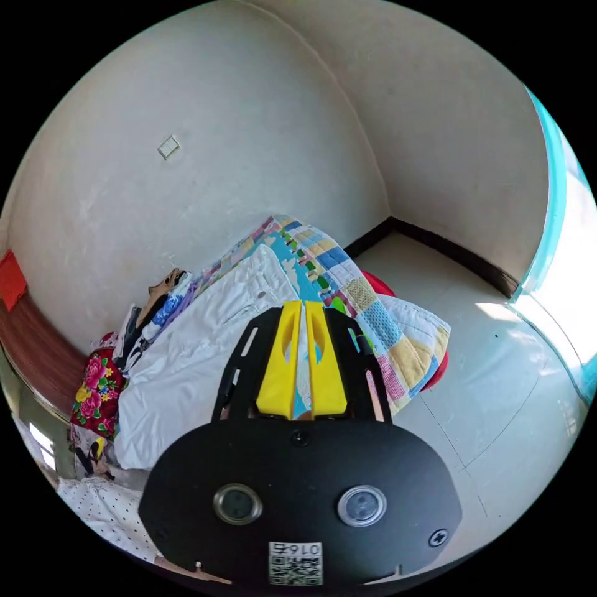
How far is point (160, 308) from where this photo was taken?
923 millimetres

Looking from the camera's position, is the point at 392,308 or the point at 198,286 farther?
the point at 198,286

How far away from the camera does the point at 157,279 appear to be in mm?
1206

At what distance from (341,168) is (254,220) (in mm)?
876

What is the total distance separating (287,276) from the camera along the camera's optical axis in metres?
0.586

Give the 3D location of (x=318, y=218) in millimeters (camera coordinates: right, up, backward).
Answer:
(150, 750, -1435)

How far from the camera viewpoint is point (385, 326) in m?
0.339

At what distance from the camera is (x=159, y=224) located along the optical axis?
989mm

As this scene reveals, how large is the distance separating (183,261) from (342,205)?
1.471 meters

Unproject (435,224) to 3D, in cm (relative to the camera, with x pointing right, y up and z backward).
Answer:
(119.6, 70.8, -119.0)

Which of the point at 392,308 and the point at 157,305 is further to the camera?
the point at 157,305

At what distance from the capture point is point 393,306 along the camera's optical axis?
0.380 m

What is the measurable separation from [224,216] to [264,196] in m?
0.340

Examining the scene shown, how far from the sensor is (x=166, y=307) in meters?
0.901

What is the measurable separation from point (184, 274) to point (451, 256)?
2281 mm

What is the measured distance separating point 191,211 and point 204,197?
144 millimetres

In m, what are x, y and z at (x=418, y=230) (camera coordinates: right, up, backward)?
(1.192, 0.748, -1.459)

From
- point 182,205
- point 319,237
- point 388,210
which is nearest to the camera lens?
point 319,237

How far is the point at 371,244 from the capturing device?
179.8 cm

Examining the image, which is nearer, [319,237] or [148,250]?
[319,237]

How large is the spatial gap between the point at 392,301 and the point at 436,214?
1391 millimetres

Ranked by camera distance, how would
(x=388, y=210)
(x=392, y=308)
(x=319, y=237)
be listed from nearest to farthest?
1. (x=392, y=308)
2. (x=319, y=237)
3. (x=388, y=210)

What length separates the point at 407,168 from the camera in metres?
1.012
